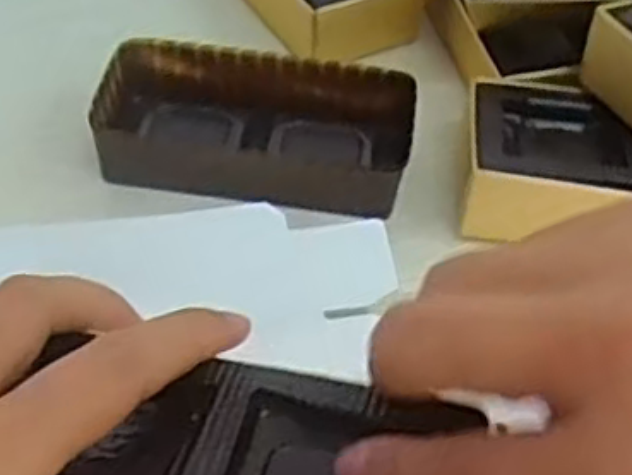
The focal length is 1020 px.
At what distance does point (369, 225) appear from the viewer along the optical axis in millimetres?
305

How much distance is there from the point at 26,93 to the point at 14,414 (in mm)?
242

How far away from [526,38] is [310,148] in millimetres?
102

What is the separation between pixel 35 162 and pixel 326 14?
0.423 feet

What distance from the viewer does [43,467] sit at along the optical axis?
0.633ft

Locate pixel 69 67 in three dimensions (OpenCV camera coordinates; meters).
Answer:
(-0.104, -0.071, 0.422)

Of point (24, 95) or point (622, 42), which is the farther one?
point (24, 95)

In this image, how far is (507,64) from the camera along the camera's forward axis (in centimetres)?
41.0

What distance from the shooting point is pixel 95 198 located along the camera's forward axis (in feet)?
1.213

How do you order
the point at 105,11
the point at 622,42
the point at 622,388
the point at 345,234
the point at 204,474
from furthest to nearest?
the point at 105,11 > the point at 622,42 > the point at 345,234 > the point at 204,474 > the point at 622,388

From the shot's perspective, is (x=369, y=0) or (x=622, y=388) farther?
(x=369, y=0)

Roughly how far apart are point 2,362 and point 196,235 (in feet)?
0.318

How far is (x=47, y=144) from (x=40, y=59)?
54 millimetres

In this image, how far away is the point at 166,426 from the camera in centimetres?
22.8

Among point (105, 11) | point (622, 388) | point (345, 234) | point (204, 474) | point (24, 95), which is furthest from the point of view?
point (105, 11)

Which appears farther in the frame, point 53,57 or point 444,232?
point 53,57

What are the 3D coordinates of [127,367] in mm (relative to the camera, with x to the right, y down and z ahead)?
(-39, 27, 209)

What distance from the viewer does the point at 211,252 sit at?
297mm

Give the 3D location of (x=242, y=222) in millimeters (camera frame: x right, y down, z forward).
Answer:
(-22, -5, 305)

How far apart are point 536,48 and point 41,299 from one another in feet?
0.830

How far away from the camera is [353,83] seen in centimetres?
39.0

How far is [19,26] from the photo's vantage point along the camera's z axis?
440mm

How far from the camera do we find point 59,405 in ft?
0.654
